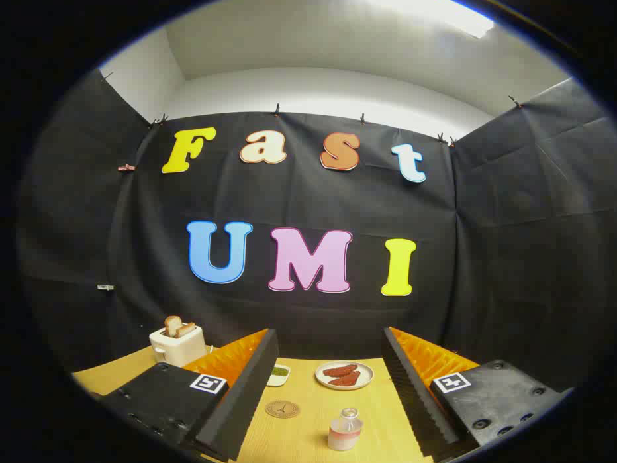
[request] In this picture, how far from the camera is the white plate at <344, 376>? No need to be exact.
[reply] 0.55 m
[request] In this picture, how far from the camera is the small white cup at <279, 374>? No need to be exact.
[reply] 0.56 m
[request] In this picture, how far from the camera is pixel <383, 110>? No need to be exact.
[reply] 1.23 m
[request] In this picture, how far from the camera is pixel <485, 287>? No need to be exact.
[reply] 0.70 m
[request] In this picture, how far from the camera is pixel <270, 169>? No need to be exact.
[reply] 0.97 m
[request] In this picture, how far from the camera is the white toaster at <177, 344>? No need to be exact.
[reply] 0.47 m
